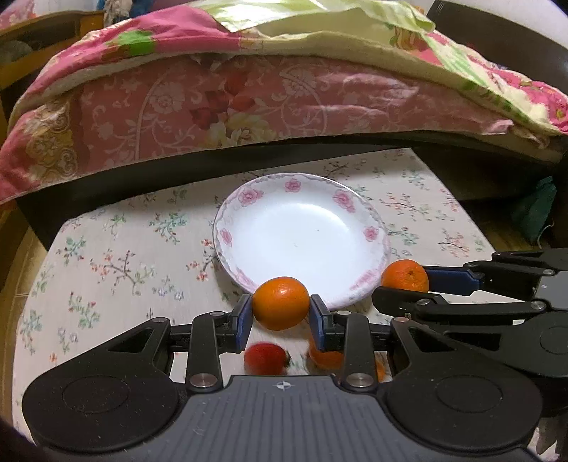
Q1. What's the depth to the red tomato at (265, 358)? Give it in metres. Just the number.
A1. 0.189

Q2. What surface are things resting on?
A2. They are on a pale surface with a small floral print.

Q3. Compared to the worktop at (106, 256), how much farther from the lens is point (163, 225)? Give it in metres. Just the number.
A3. 0.040

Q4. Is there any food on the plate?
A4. No, the plate is empty.

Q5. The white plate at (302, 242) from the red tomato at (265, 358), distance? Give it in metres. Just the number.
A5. 0.139

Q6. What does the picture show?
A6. A black gripper holds a round orange fruit in front of an empty white plate with pink floral edging, with more round red and orange items nearby.

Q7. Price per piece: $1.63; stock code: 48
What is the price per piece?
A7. $1.63

